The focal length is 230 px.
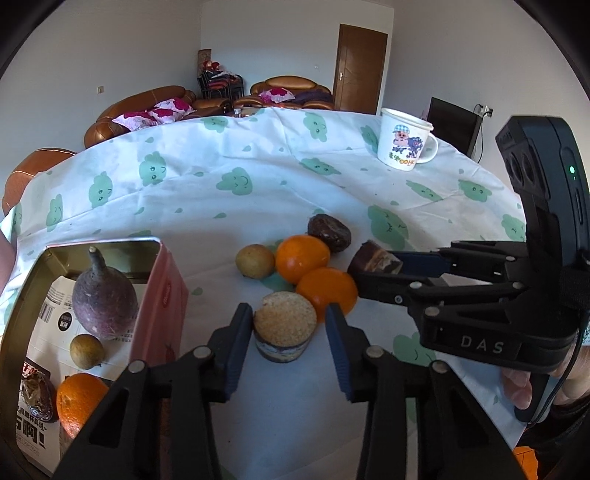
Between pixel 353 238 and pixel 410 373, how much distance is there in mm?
152

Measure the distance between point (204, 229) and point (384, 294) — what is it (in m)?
0.165

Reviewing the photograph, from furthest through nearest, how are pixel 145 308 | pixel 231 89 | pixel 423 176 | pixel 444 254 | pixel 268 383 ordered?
pixel 231 89, pixel 423 176, pixel 444 254, pixel 268 383, pixel 145 308

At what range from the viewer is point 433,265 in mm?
140

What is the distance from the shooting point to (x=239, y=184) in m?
0.267

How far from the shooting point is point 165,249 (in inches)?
4.80

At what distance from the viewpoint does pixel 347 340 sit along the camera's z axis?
84mm

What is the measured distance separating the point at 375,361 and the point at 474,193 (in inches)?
15.01

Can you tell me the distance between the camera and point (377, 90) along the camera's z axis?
315.3 centimetres

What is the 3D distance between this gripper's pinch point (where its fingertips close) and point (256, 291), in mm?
37

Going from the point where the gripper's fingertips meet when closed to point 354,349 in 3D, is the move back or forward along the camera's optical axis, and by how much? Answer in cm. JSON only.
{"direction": "back", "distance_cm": 5.2}

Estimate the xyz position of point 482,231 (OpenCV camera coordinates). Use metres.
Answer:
(0.283, -0.031, 0.238)

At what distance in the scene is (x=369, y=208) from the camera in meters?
0.223

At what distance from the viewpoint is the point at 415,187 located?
11.98 inches

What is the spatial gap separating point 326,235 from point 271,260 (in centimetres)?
4.6

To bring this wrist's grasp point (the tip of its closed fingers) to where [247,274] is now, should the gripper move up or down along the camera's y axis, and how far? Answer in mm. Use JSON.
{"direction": "up", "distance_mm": 19}

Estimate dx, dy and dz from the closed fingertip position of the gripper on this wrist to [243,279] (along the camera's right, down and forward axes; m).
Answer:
(-0.033, -0.015, 0.036)

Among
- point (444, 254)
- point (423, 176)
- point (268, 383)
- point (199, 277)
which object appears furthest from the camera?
point (423, 176)

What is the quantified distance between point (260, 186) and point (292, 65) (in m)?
4.270

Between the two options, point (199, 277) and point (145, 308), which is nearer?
point (145, 308)

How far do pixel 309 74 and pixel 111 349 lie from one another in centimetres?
446.2

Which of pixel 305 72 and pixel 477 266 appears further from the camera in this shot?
pixel 305 72

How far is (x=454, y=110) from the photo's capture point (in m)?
1.106

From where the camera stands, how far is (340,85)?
10.503ft

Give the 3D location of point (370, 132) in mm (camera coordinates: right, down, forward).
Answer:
(168, -248, 396)

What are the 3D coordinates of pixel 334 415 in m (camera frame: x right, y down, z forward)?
(0.026, 0.091, 0.101)
